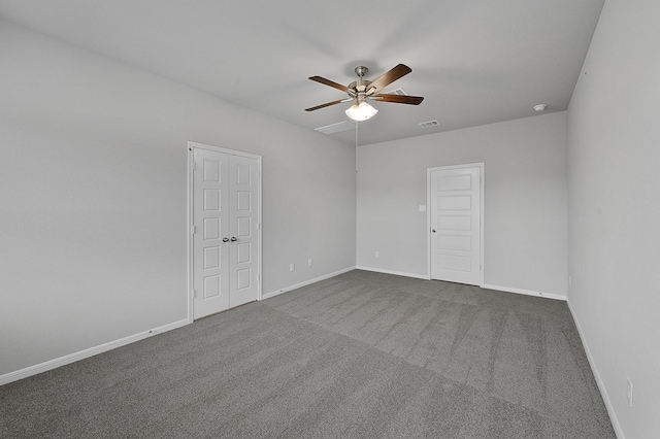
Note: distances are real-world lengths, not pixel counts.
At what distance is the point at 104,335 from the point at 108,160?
174 cm

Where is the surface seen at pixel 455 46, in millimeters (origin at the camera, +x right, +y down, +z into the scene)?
(1152, -1588, 2529)

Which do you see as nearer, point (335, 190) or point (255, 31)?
point (255, 31)

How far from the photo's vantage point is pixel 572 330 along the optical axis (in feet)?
10.2

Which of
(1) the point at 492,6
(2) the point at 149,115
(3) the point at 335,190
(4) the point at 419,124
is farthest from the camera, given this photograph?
(3) the point at 335,190

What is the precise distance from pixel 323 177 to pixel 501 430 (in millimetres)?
4492

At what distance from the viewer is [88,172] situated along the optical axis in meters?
2.61

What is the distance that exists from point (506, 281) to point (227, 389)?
180 inches

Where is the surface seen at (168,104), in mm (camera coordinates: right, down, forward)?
(-1867, -1330, 3184)

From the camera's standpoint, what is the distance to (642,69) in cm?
138

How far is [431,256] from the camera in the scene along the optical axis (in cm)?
540

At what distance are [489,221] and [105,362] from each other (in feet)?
18.1

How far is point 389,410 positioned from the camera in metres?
1.90

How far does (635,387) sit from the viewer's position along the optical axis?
4.68 feet

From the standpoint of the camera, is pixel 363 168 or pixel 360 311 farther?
pixel 363 168

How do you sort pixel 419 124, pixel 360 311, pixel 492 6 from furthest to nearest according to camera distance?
pixel 419 124 → pixel 360 311 → pixel 492 6

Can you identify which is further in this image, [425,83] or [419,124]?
[419,124]

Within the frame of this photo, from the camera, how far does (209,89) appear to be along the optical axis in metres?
3.41

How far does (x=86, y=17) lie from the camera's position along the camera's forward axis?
2188 mm

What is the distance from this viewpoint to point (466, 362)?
8.20 ft

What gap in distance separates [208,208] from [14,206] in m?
1.66

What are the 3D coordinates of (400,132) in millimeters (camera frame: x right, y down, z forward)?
(1346, -1660, 5242)

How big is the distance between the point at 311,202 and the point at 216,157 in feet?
6.62
